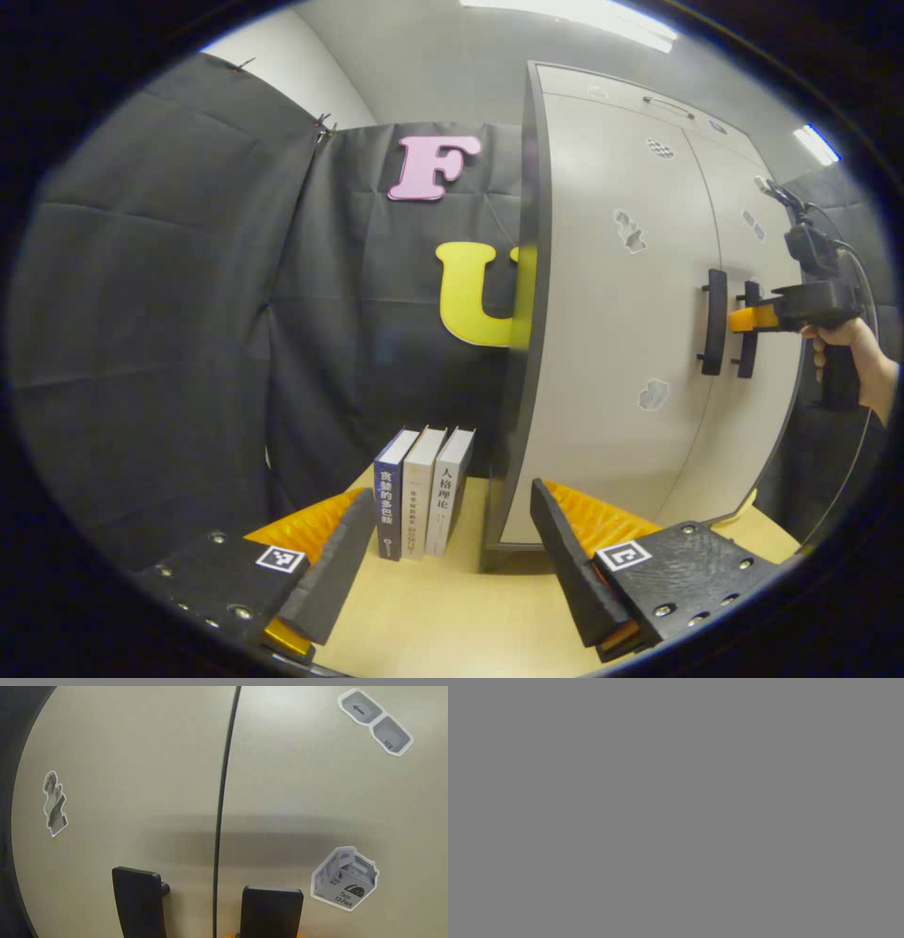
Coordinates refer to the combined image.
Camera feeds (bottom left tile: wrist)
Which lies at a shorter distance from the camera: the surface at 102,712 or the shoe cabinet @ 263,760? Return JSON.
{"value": "shoe cabinet @ 263,760"}

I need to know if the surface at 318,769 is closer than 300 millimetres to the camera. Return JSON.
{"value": true}

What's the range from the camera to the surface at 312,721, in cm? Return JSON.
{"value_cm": 12.8}

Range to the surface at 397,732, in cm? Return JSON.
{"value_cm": 11.6}

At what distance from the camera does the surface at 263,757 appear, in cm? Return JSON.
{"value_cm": 13.2}

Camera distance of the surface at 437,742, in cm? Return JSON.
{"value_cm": 10.9}

